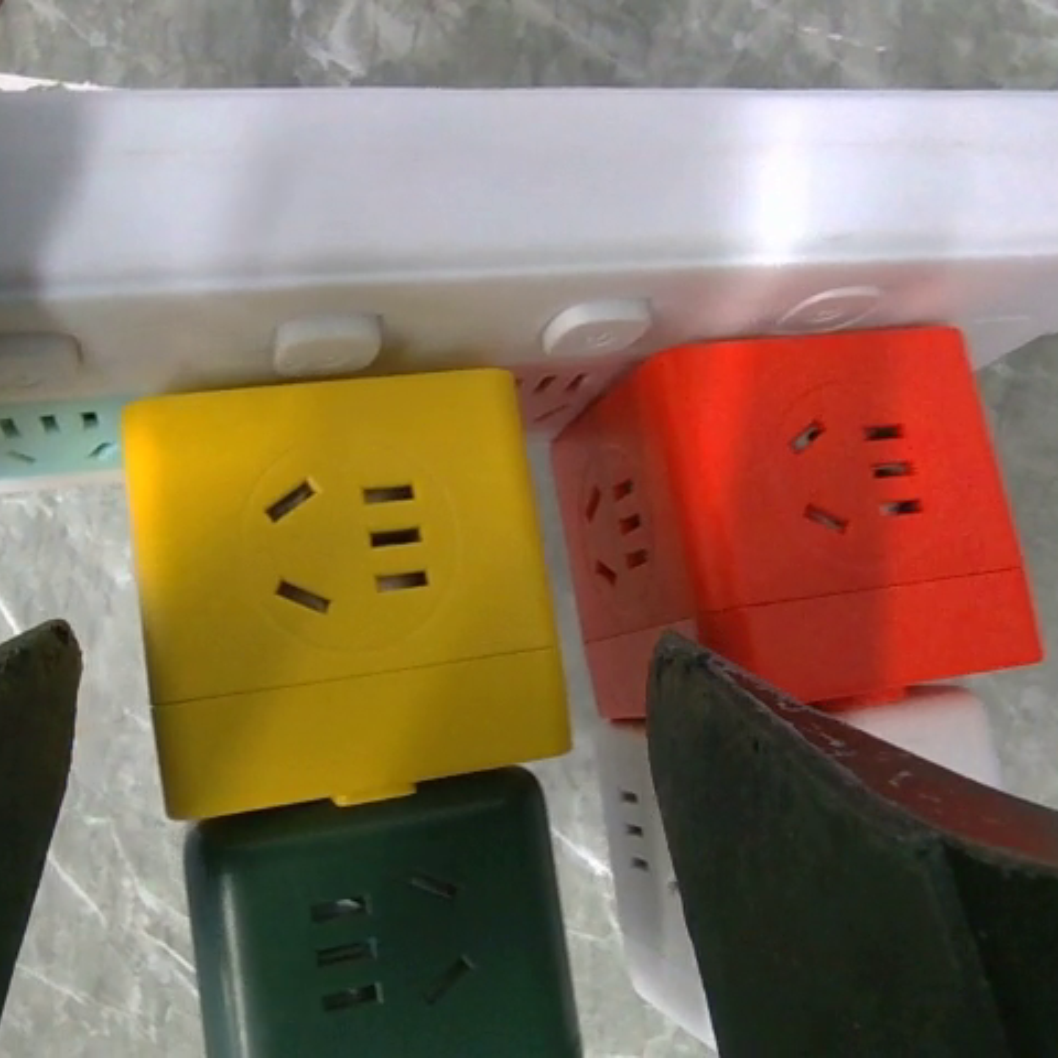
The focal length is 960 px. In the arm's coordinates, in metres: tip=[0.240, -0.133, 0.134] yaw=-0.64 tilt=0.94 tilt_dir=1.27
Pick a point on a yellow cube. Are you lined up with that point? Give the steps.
Yellow cube: pixel (342, 571)
Spot straight below the gripper: (362, 646)
Error right in the picture: about 0.005 m (measured parallel to the ground, though from here the point appears left of the landing spot)
Error up in the picture: about 0.013 m
Picture right, in the arm's axes = (cos(yaw), sin(yaw)) = (cos(-0.64), sin(-0.64)) = (0.802, -0.597)
Picture up, in the arm's axes = (-sin(yaw), cos(yaw)) = (0.597, 0.802)
Move = error right * picture right + error up * picture up = 0.005 * (0.802, -0.597) + 0.013 * (0.597, 0.802) = (0.012, 0.007) m
New position = tip + move = (0.240, -0.133) + (0.012, 0.007) = (0.252, -0.126) m
Length of the move = sqrt(0.012^2 + 0.007^2) = 0.014 m
Lined up (within 0.02 m)? 0.014 < 0.02, so yes
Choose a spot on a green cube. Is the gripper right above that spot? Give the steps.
Green cube: pixel (373, 909)
Spot straight below the gripper: (362, 646)
Error right in the picture: about 0.011 m
Error up in the picture: about -0.033 m
Picture right, in the arm's axes = (cos(yaw), sin(yaw)) = (cos(-0.64), sin(-0.64)) = (0.802, -0.597)
Picture up, in the arm's axes = (-sin(yaw), cos(yaw)) = (0.597, 0.802)
Move = error right * picture right + error up * picture up = 0.011 * (0.802, -0.597) + (-0.033) * (0.597, 0.802) = (-0.011, -0.033) m
New position = tip + move = (0.240, -0.133) + (-0.011, -0.033) = (0.229, -0.166) m
Length of the move = sqrt((-0.011)^2 + (-0.033)^2) = 0.035 m
Lined up (within 0.02 m)? 0.035 >= 0.02, so no
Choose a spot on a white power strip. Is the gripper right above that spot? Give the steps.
White power strip: pixel (931, 721)
Spot straight below the gripper: (362, 646)
Error right in the picture: about 0.082 m
Error up in the picture: about -0.011 m
Picture right, in the arm's axes = (cos(yaw), sin(yaw)) = (cos(-0.64), sin(-0.64)) = (0.802, -0.597)
Picture up, in the arm's axes = (-sin(yaw), cos(yaw)) = (0.597, 0.802)
Move = error right * picture right + error up * picture up = 0.082 * (0.802, -0.597) + (-0.011) * (0.597, 0.802) = (0.059, -0.058) m
New position = tip + move = (0.240, -0.133) + (0.059, -0.058) = (0.299, -0.191) m
Length of the move = sqrt(0.059^2 + (-0.058)^2) = 0.083 m
Lined up (within 0.02 m)? 0.083 >= 0.02, so no
